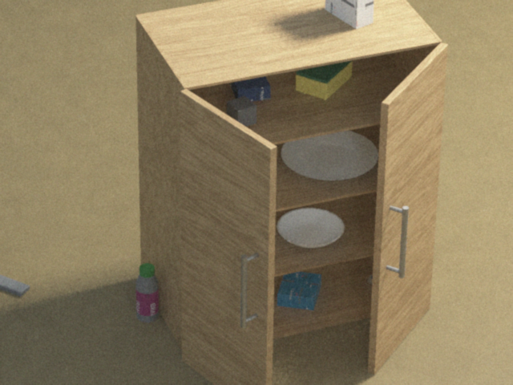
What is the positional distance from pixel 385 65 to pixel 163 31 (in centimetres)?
45.8

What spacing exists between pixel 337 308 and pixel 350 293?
0.057m

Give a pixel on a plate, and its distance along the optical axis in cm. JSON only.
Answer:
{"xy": [331, 156], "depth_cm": 420.3}

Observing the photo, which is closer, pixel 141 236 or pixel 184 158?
pixel 184 158

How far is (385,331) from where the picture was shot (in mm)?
4117

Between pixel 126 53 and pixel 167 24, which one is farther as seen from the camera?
pixel 126 53

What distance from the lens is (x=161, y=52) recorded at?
394.5 centimetres

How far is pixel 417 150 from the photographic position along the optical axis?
3.996 meters

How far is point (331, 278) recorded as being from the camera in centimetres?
437.9

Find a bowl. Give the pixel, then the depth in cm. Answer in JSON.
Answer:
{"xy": [310, 227], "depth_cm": 426.2}

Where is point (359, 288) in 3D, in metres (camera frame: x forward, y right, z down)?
(4.353, 0.201, 0.187)

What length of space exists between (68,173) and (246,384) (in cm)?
86.8

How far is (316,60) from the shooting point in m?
3.929

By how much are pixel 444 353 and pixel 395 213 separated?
35.0cm

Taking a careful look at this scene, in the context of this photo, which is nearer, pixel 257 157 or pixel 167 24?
pixel 257 157

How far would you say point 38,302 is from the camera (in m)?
4.310

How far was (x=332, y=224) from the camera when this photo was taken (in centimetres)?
425.9

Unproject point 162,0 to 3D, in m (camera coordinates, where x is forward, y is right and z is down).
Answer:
(5.327, -0.225, -0.460)

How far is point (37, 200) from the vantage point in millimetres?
4607
